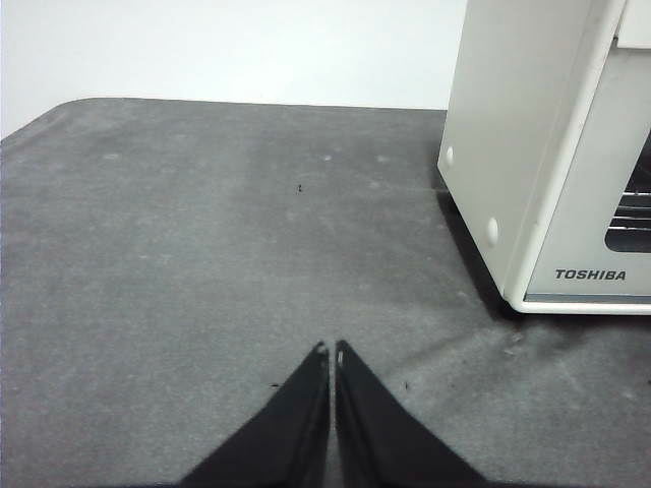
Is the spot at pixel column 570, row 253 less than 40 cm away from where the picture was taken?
Yes.
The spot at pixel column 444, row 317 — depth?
30.1 cm.
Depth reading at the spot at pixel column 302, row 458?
7.6 cm.
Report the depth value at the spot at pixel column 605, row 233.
24.7 cm.
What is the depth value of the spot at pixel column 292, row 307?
30.4 cm.
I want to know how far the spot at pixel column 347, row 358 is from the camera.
10.6 cm.
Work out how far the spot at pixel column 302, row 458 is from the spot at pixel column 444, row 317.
23.8 cm.
